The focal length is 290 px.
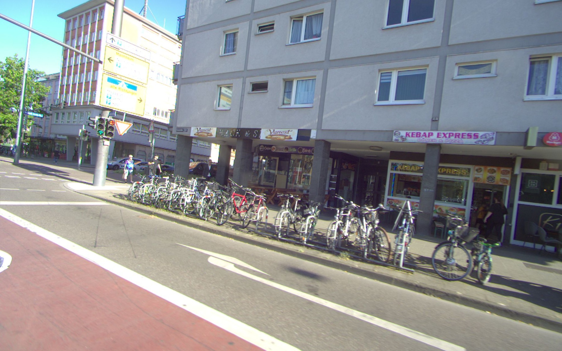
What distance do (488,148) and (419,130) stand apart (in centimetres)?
221

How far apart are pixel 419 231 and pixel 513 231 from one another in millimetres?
3736

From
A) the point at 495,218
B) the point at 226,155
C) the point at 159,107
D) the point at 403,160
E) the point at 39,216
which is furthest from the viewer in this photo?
the point at 159,107

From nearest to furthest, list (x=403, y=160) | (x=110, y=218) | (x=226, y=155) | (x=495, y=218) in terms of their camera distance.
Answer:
(x=110, y=218) < (x=495, y=218) < (x=403, y=160) < (x=226, y=155)

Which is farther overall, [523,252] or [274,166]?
[274,166]

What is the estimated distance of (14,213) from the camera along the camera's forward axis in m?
6.61

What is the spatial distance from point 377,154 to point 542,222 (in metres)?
6.66

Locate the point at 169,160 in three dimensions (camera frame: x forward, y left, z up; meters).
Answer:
(52.25, 20.41, 4.06)

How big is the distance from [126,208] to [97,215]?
6.13 feet

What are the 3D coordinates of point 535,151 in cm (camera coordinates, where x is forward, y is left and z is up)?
(914, -802, 97)

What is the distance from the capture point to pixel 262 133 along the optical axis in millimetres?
13683

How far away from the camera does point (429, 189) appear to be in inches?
393

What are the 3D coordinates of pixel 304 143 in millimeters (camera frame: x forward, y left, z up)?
(14352, -1095, 1891)

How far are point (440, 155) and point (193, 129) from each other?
40.7ft

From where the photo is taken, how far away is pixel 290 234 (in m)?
7.80

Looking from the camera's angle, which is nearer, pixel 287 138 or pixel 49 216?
pixel 49 216

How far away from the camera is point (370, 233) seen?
19.5 ft

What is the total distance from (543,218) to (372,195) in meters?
10.1

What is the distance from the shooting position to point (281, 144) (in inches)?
615

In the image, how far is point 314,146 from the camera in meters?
14.7

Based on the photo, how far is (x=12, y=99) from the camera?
41.3 metres

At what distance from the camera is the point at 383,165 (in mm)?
16737
